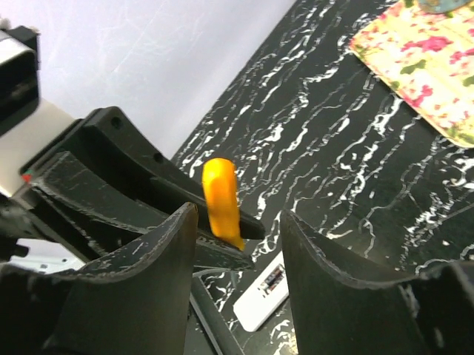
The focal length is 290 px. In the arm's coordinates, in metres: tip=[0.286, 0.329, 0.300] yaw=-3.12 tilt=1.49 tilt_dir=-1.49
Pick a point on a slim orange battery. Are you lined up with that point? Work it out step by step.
Slim orange battery: at (219, 181)
Spot straight below the gripper: (236, 218)
Offset right in the image ≈ 0.006 m, ignoring height (the point only appears left of the landing spot because of the viewpoint)
Offset up in the image ≈ 0.008 m
Image right, in the arm's axes = (cos(yaw), sin(yaw)) = (cos(-3.12), sin(-3.12)) = (-1.000, -0.022)
Image up, in the arm's axes = (-sin(yaw), cos(yaw)) = (0.022, -1.000)
Move = offset right * image right + offset up * image up = 0.006 * (-1.000, -0.022) + 0.008 * (0.022, -1.000) = (-0.006, -0.008) m
New position = tip + move = (0.286, 0.329) + (-0.006, -0.008) = (0.280, 0.321) m
Distance to move = sqrt((-0.006)^2 + (-0.008)^2) = 0.010 m
Lined up (within 0.02 m)? 0.010 < 0.02, so yes
